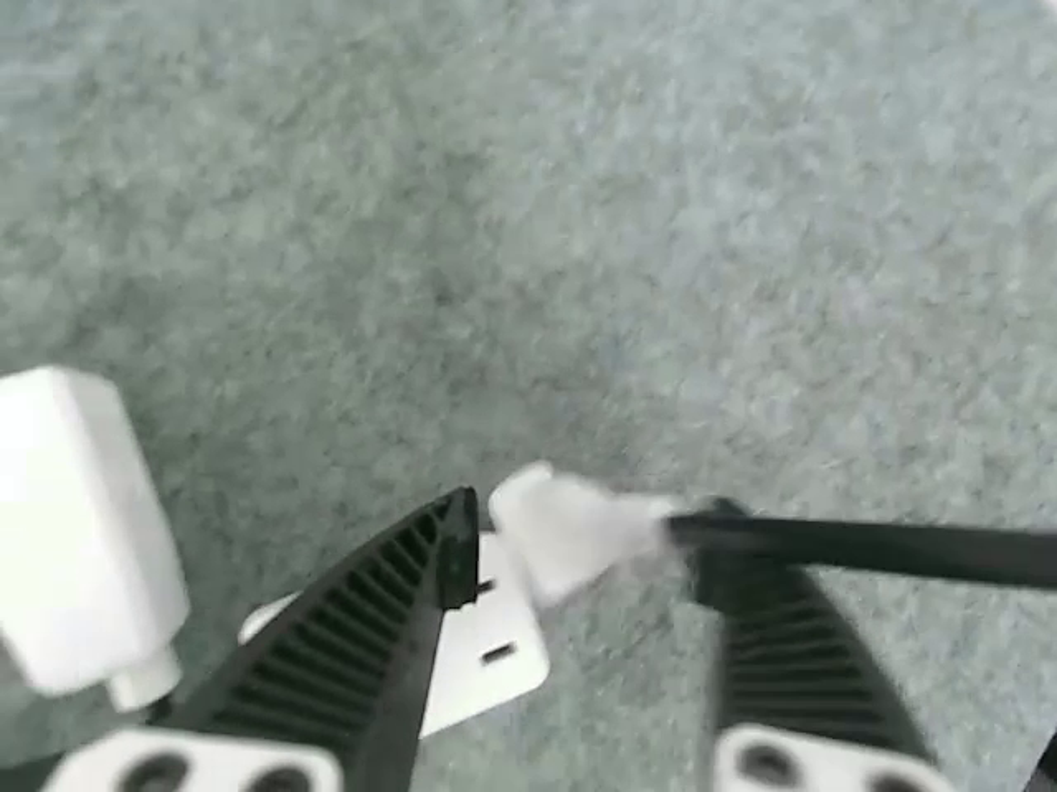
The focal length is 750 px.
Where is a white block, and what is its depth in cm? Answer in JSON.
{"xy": [83, 528], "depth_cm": 12.4}
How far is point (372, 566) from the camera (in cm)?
11.0
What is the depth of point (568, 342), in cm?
17.3
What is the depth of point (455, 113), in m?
0.17
